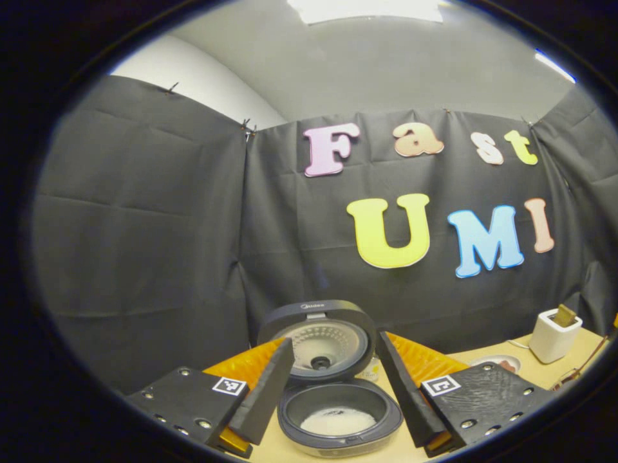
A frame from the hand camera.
Please tell me the depth of the point at column 358, row 116 as seen from the camera. Answer in centimetres. Round it. Leave out the unit. 103
distance from the point at column 456, row 354 to the point at column 299, row 103 in centimetres? Round it. Leave out the unit. 345
What's the depth to the point at column 215, row 102 in centimetres? Round it. Leave out the unit. 151
Tell me the distance between the camera and the point at column 299, row 103. Answer in centimetres. Round it. Leave out the unit. 251
Tell me if the point at column 384, row 324 is beyond 200 cm from the camera. nope
How much deeper does the point at column 221, row 190 sit in the image than the point at column 456, row 354 in centimetres? Round it. Leave out the unit. 47
Tell me how far it is between the point at column 215, row 102 and the point at column 358, row 116. Answer in centimetres. Round it. Leave out the unit. 151
